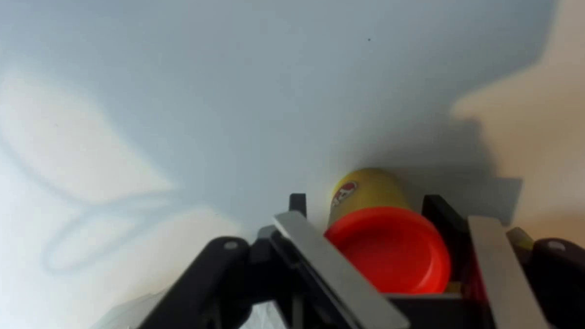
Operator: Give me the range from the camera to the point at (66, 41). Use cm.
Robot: 16.3 centimeters
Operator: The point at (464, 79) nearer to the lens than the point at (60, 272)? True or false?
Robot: true
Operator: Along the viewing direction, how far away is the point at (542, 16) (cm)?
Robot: 14.3 centimeters
